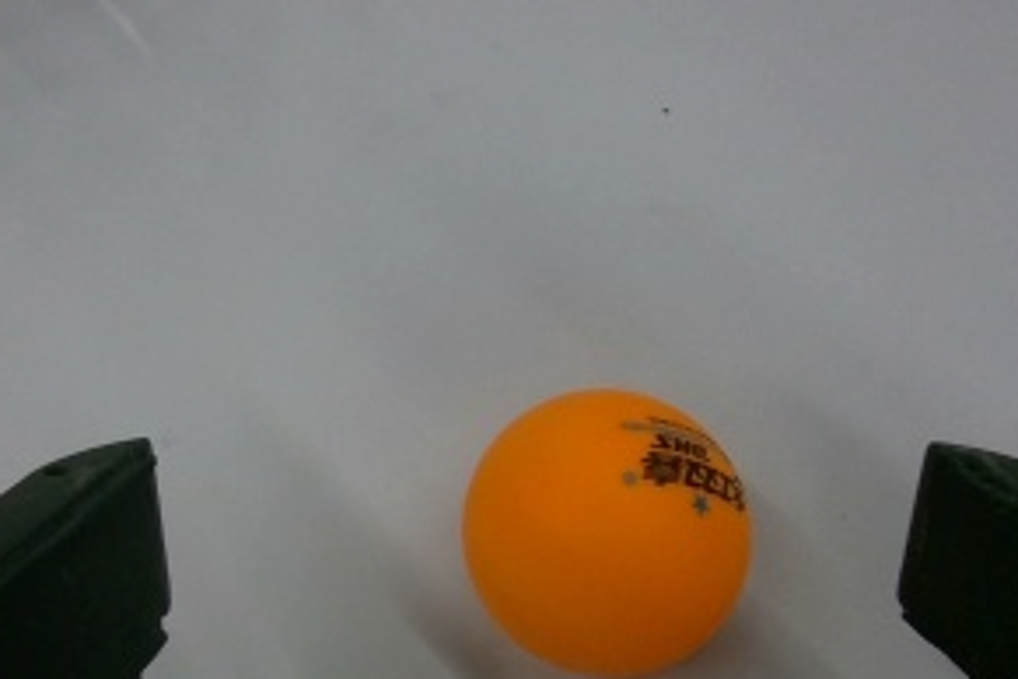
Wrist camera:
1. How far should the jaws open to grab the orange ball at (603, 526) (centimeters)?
3.8
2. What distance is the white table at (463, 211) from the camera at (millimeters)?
156
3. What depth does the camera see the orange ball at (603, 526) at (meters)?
0.090
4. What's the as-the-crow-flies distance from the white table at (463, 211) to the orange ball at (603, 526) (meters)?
0.088
